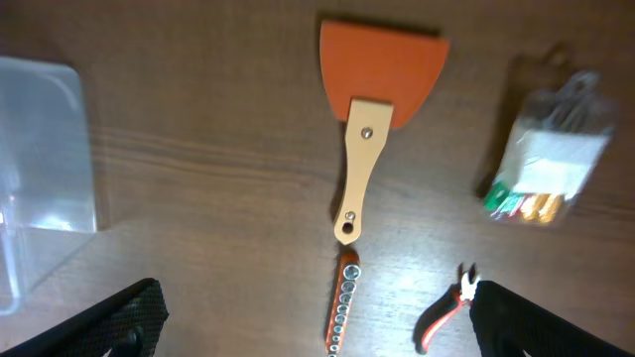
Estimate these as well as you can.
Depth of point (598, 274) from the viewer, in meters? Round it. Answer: 0.31m
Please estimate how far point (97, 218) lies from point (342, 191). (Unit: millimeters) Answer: 244mm
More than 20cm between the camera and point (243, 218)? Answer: yes
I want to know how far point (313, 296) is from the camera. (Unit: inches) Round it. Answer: 13in
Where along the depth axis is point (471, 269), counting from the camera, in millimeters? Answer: 318mm
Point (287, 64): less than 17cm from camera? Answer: no
